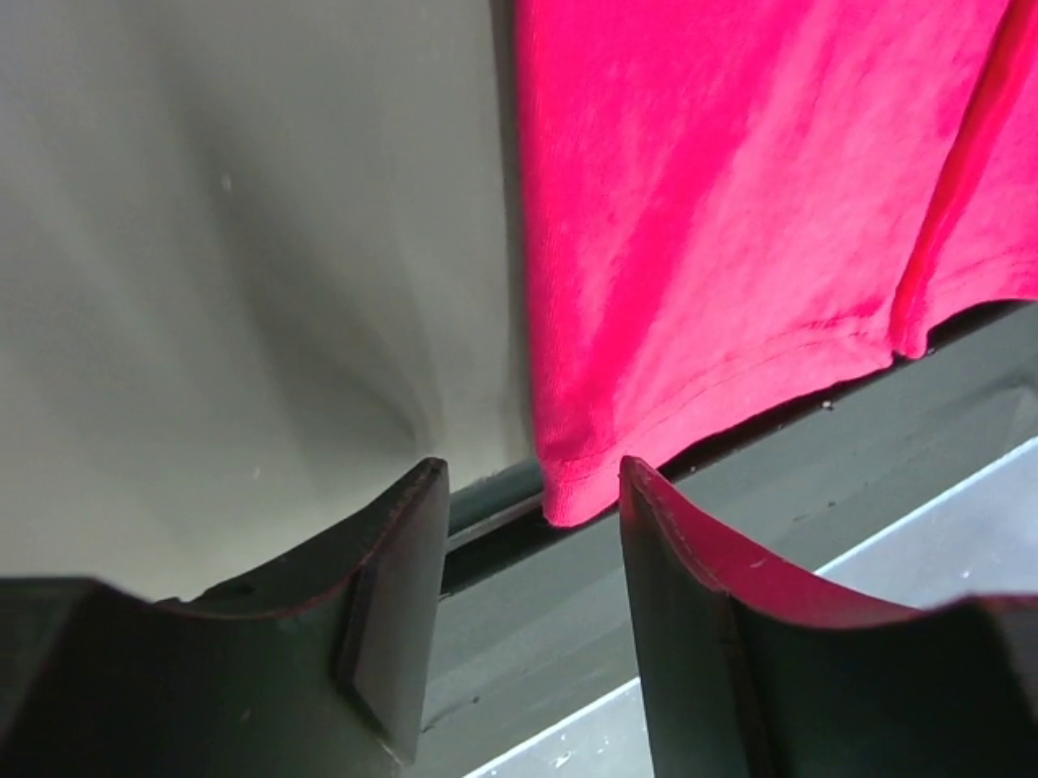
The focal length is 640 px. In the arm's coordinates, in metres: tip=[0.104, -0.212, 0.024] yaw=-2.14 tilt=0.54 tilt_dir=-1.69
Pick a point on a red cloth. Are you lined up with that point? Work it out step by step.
Red cloth: at (751, 174)
Where the gripper would land: (503, 434)
Gap right in the image ~ 0.065 m
Gap up in the image ~ 0.056 m
Image right, in the arm's axes = (cos(yaw), sin(yaw)) = (cos(-2.14), sin(-2.14)) = (-0.539, -0.842)
Image up, in the arm's axes = (-sin(yaw), cos(yaw)) = (0.842, -0.539)
Move = gap right * image right + gap up * image up = 0.065 * (-0.539, -0.842) + 0.056 * (0.842, -0.539) = (0.012, -0.085) m
Target = tip + move = (0.104, -0.212) + (0.012, -0.085) = (0.116, -0.297) m
Length of the move = sqrt(0.012**2 + (-0.085)**2) = 0.086 m
Lined up (within 0.02 m)? 0.086 >= 0.02, so no
